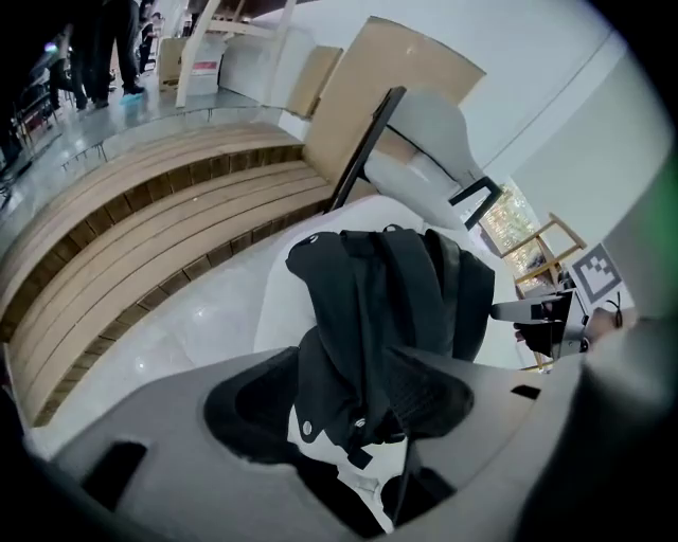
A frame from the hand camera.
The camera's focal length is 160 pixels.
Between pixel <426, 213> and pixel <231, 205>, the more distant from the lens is pixel <231, 205>.
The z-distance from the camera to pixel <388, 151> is 66.7 centimeters.
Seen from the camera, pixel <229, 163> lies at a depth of 52.7 centimeters.
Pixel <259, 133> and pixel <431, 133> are 83.7 centimeters apart.
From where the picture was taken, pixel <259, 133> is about 64.3 centimeters away.
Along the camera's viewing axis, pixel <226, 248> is 45.0 centimeters out.
